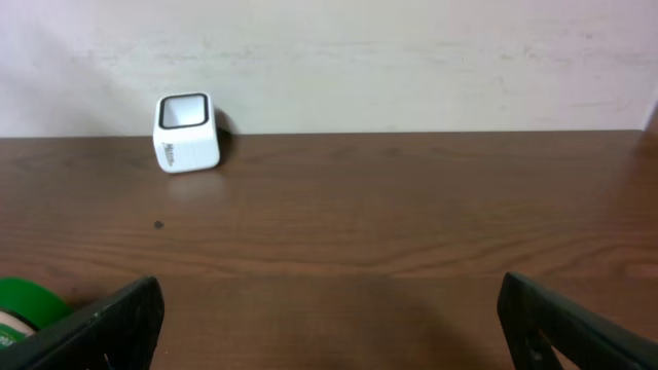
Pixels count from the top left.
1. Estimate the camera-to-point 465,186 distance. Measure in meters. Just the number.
0.447
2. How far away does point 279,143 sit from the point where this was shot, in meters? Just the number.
0.582
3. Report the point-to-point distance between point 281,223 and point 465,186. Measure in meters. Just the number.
0.250
